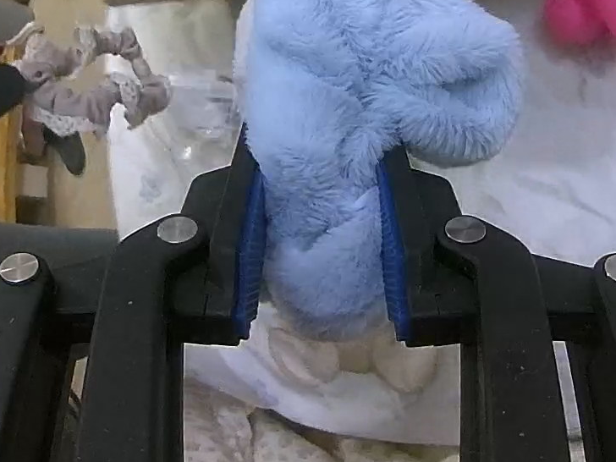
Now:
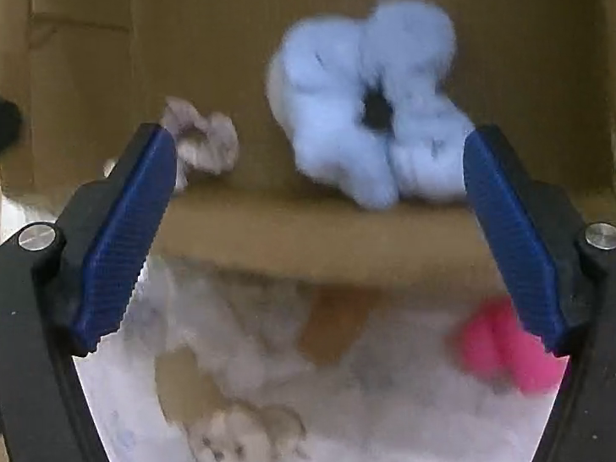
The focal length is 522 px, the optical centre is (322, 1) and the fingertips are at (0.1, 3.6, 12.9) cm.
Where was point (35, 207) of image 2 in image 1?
[140, 1]
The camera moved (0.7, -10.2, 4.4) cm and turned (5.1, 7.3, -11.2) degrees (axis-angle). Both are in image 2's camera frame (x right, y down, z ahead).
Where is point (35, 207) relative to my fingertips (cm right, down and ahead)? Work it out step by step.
Same point in image 1: (140, 1)
Lens distortion: too large to triangulate
Depth by eye: about 21.4 cm
Right of the camera: about -14.1 cm
Down from the camera: about 10.2 cm
Offset = (right, down, depth) - fingertips = (-14.1, 10.2, 21.4) - (0.1, 3.6, 12.9) = (-14.2, 6.6, 8.5) cm
Between the fingers? no
